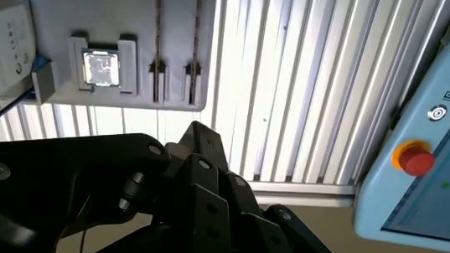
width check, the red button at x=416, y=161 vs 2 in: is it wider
No

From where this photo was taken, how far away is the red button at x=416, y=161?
About 32.8 cm

